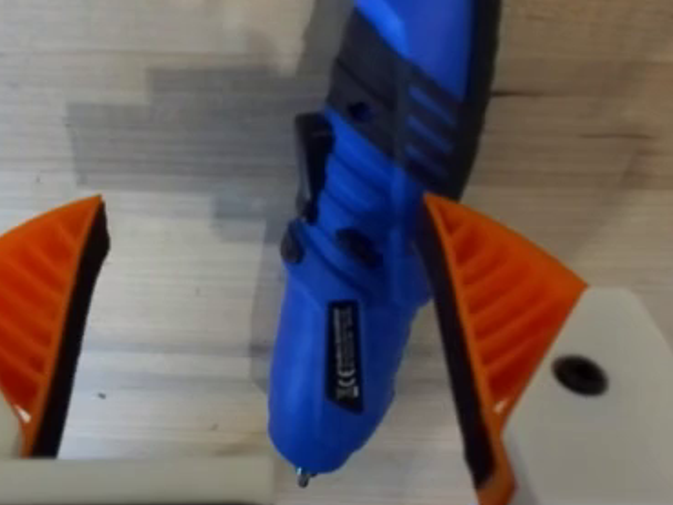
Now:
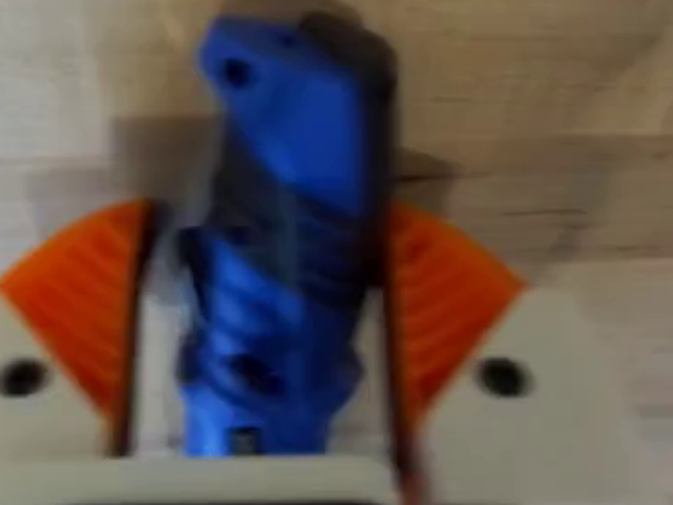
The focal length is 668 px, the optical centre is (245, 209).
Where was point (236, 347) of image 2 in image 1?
[345, 220]
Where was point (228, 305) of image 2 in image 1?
[342, 179]
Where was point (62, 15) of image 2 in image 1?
out of view
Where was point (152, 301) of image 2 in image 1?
[255, 203]
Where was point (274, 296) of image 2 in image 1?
[384, 170]
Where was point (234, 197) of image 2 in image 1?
[355, 76]
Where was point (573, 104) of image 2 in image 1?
[651, 29]
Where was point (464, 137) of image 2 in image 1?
[550, 55]
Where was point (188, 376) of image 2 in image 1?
[293, 252]
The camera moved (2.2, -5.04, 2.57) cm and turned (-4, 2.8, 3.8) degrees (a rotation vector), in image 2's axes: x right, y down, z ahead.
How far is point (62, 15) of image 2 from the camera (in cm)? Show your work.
Same point in image 1: out of view, so can't triangulate
Depth ≈ 16.6 cm
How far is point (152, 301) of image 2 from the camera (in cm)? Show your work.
Same point in image 1: (255, 203)
Lens distortion: small
With the camera's turn undone = (255, 203) rotated by (4, -2.8, -3.8) degrees = (220, 157)
Shift in y = 157 - 301 = -144 px
Pixels from centre = 157 - 209 = -52 px
Depth = (focal length · move down - pixels from centre · move ahead) / shift = (668 · (-5.04) - (-52) · 2.57) / (-144) = (-3366.72 - (-133.64)) / (-144) = -3233.08 / (-144) = 22.5 cm
